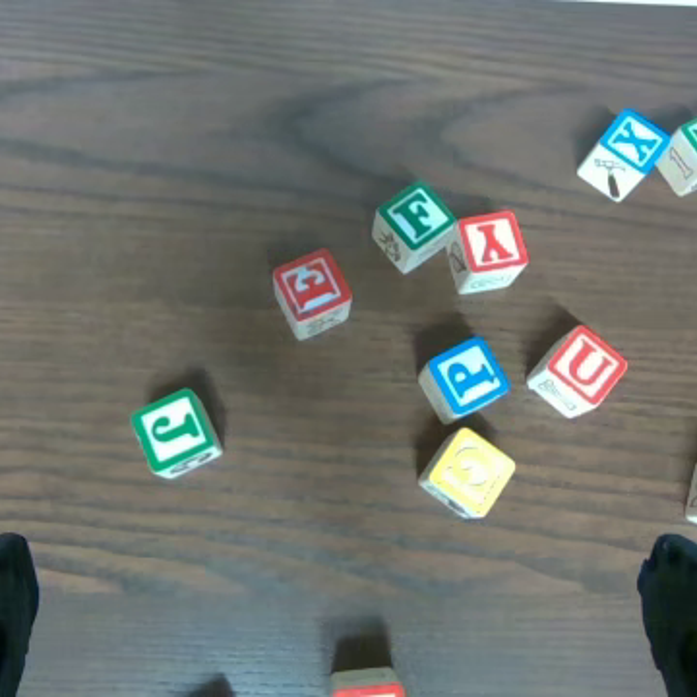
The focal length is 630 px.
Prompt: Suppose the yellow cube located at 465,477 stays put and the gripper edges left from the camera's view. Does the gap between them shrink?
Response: no

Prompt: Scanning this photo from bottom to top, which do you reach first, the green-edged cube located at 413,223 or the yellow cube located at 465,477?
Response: the yellow cube

